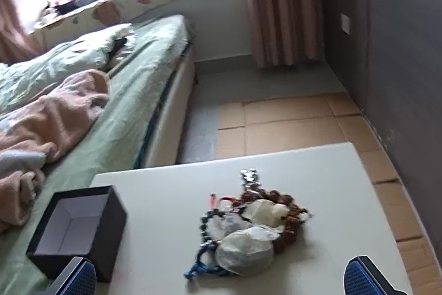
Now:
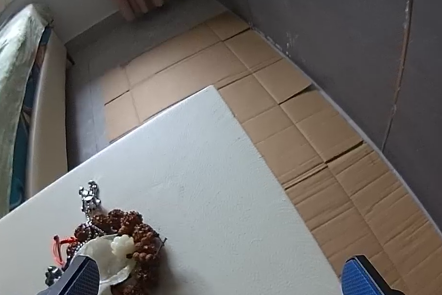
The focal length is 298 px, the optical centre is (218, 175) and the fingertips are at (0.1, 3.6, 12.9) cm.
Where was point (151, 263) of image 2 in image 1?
[297, 227]
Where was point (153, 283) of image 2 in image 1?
[291, 241]
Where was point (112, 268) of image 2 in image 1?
[269, 222]
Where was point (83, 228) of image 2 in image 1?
[250, 193]
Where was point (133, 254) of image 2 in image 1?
[286, 217]
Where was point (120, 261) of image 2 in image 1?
[274, 220]
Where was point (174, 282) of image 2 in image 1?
[305, 244]
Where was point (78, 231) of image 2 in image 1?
[245, 193]
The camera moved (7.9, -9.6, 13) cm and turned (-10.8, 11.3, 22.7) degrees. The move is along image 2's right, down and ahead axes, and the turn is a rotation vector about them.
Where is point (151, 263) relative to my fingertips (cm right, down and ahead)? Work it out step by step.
In image 1: (297, 227)
Lens distortion: small
Corrected for the turn = (297, 227) rotated by (10.8, -11.3, -22.7) degrees = (240, 149)
Disparity in y = 149 − 263 = -114 px
Pixels from centre = 149 − 175 = -26 px
Depth = (focal length × move down − pixels from centre × move ahead) ÷ disparity = (298 × (-9.6) − (-26) × 13) ÷ (-114) = (-2860.8 − (-338)) ÷ (-114) = -2522.8 ÷ (-114) = 22.1 cm
Right of the camera ≈ -5.2 cm
Down from the camera ≈ 6.9 cm
From the fingertips = (right, down, depth) − fingertips = (-5.2, 6.9, 22.1) − (0.1, 3.6, 12.9) = (-5.3, 3.3, 9.2) cm
Between the fingers? no
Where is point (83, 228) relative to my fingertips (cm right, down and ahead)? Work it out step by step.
In image 1: (250, 193)
Lens distortion: too large to triangulate
Depth by eye ≈ 24.1 cm
Right of the camera ≈ -11.9 cm
Down from the camera ≈ 4.7 cm
From the fingertips = (right, down, depth) − fingertips = (-11.9, 4.7, 24.1) − (0.1, 3.6, 12.9) = (-12.0, 1.1, 11.2) cm
Between the fingers? no
